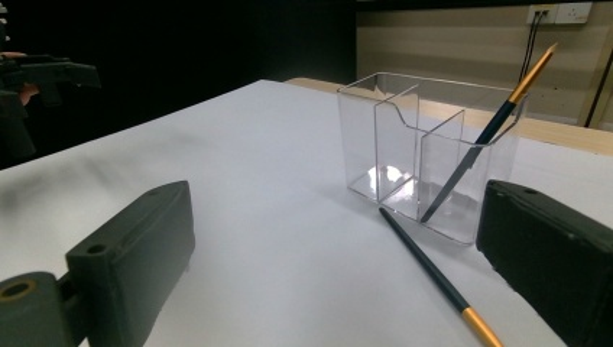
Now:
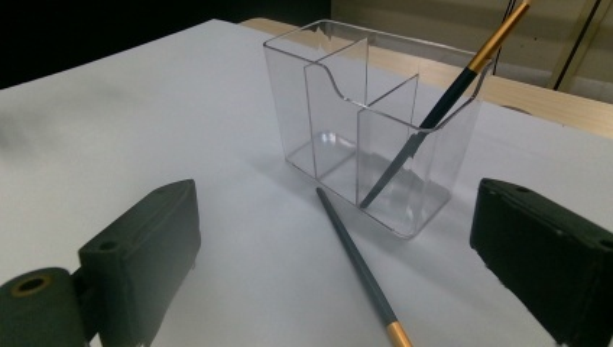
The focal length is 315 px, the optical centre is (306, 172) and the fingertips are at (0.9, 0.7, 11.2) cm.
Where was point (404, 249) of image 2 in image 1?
[465, 254]
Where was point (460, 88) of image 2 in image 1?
[504, 115]
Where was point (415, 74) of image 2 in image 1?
[461, 110]
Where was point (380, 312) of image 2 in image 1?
[453, 301]
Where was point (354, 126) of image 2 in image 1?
[417, 150]
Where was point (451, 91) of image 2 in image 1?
[497, 118]
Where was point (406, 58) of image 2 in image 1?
[443, 107]
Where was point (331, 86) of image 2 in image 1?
[398, 118]
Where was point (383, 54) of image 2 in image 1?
[425, 103]
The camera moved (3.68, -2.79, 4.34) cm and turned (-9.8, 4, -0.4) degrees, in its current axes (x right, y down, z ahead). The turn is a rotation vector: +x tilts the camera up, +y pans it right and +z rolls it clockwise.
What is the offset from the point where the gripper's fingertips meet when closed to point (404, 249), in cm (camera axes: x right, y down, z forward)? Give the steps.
In image 1: (465, 254)
Lens distortion: small
With the camera's turn undone = (465, 254) rotated by (9.8, -4, 0.4) degrees = (434, 198)
Shift in y = 198 - 249 = -51 px
Pixels from centre = 198 - 172 = 26 px
Depth = (focal length × move down - pixels from centre × move ahead) / shift = (315 × (-2.79) - 26 × 4.34) / (-51) = (-878.85 - 112.84) / (-51) = -991.69 / (-51) = 19.4 cm
Right of the camera = (x - centre x) × depth / focal length = (404 - 306) × 19.4 / 315 = 6.0 cm
Down from the camera = (y - centre y) × depth / focal length = (249 - 172) × 19.4 / 315 = 4.7 cm
From the fingertips = (right, down, depth) - fingertips = (6.0, 4.7, 19.4) - (0.9, 0.7, 11.2) = (5.1, 4.0, 8.2) cm
Is that point where the fingertips would close? no
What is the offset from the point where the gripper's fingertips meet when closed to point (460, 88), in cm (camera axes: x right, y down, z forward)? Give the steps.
In image 1: (504, 115)
Lens distortion: small
With the camera's turn undone = (504, 115) rotated by (9.8, -4, 0.4) degrees = (483, 62)
Shift in y = 62 - 88 = -26 px
Pixels from centre = 62 - 172 = -110 px
Depth = (focal length × move down - pixels from centre × move ahead) / shift = (315 × (-2.79) - (-110) × 4.34) / (-26) = (-878.85 - (-477.4)) / (-26) = -401.45 / (-26) = 15.4 cm
Right of the camera = (x - centre x) × depth / focal length = (460 - 306) × 15.4 / 315 = 7.5 cm
Down from the camera = (y - centre y) × depth / focal length = (88 - 172) × 15.4 / 315 = -4.1 cm
From the fingertips = (right, down, depth) - fingertips = (7.5, -4.1, 15.4) - (0.9, 0.7, 11.2) = (6.6, -4.8, 4.2) cm
Is that point where the fingertips would close? no
